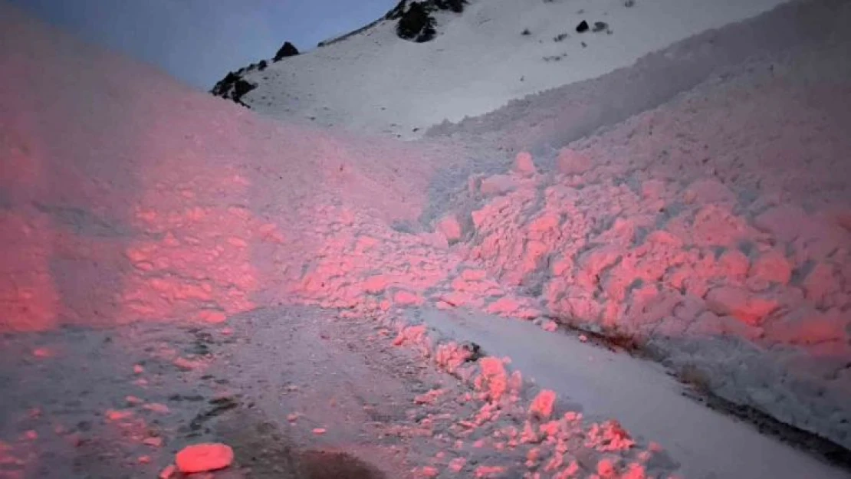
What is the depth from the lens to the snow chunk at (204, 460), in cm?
278.7
